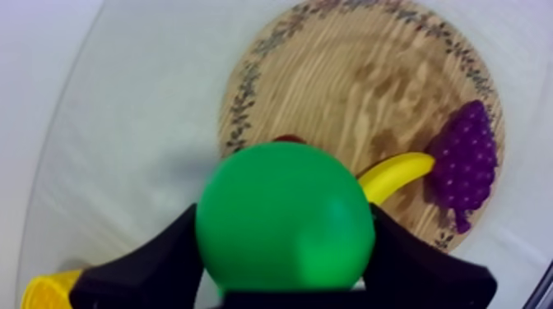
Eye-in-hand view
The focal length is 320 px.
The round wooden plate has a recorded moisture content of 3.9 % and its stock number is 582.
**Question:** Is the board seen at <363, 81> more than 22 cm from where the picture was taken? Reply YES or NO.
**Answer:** YES

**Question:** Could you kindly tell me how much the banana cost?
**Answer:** I'm sorry, but I can't tell the banana's price from a photo.

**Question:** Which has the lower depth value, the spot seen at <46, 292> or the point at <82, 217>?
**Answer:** spot seen at <46, 292>

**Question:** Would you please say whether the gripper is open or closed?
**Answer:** The gripper appears to be closed around a rounded green object.

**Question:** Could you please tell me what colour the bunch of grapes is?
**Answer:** The bunch of grapes is purple.

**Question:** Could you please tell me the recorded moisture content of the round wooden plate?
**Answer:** 3.9 %

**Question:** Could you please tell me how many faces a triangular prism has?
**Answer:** Five faces

